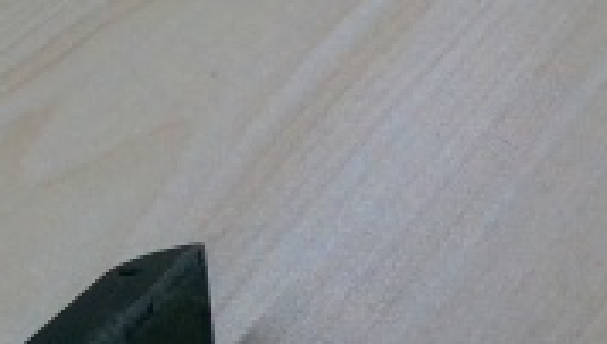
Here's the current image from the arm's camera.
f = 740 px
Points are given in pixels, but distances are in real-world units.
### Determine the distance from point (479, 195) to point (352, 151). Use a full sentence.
The direct distance between point (479, 195) and point (352, 151) works out to 0.022 metres.

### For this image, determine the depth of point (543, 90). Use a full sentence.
The estimated depth of point (543, 90) from the camera is 0.126 metres.

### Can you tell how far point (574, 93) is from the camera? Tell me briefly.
The camera depth at point (574, 93) is 0.125 metres.

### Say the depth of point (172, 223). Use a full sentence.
From where the picture was taken, point (172, 223) is about 0.122 metres away.

